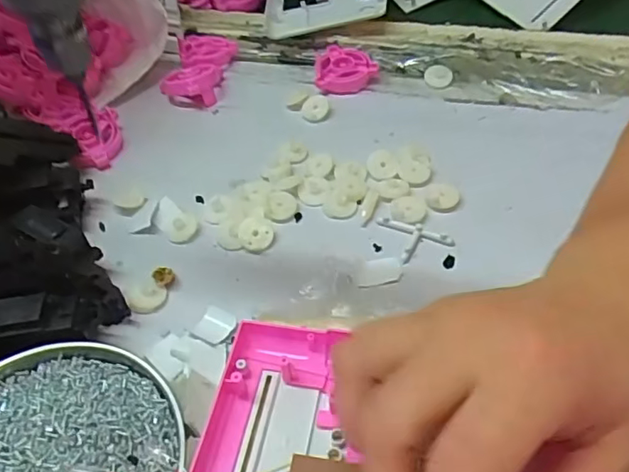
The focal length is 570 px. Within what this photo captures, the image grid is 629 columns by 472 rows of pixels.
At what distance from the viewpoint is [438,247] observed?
0.367m

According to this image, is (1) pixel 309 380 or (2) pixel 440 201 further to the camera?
(2) pixel 440 201

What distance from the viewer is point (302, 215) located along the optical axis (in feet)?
1.307

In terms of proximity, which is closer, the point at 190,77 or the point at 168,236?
the point at 168,236

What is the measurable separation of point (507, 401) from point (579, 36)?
45.2 centimetres

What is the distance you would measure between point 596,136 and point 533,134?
4.4 centimetres

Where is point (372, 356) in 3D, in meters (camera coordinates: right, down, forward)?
(0.020, 0.041, 0.196)

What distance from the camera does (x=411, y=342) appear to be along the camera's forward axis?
0.195 metres

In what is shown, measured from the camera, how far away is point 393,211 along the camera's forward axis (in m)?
0.387

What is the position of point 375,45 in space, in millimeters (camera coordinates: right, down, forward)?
(56, -175, 526)

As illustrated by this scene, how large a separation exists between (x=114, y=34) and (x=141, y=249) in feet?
0.753

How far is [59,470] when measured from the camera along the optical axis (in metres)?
0.273

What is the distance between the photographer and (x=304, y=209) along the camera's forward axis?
0.401m

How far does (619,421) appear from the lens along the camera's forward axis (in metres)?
0.179

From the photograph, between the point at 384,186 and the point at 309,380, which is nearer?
the point at 309,380

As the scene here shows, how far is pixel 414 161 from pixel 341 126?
7.6 centimetres

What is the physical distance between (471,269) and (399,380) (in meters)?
0.185

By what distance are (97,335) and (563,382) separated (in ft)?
0.887

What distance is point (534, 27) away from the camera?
52.7cm

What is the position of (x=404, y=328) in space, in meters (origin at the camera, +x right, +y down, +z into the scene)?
(0.031, 0.032, 0.200)

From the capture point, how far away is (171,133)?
480 millimetres

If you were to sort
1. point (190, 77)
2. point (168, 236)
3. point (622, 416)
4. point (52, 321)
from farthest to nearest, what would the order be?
point (190, 77) → point (168, 236) → point (52, 321) → point (622, 416)

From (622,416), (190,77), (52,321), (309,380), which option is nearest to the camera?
(622,416)
